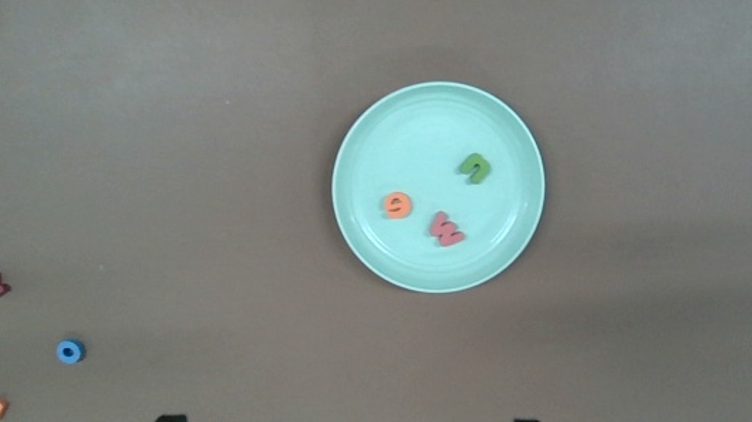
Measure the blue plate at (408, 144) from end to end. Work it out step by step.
Real size ≈ 19.7 cm
Edge pixels: (333, 187), (543, 187)
Size in pixels = 543 - 333 = 210 px
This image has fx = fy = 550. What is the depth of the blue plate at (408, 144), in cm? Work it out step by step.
Depth = focal length * real size / size in pixels = 550 * 19.7 / 210 = 51.6 cm
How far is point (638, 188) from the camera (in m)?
0.54
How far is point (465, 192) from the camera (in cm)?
53.6
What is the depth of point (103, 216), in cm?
55.1
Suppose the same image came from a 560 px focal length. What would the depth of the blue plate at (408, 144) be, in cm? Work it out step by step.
Depth = focal length * real size / size in pixels = 560 * 19.7 / 210 = 52.5 cm
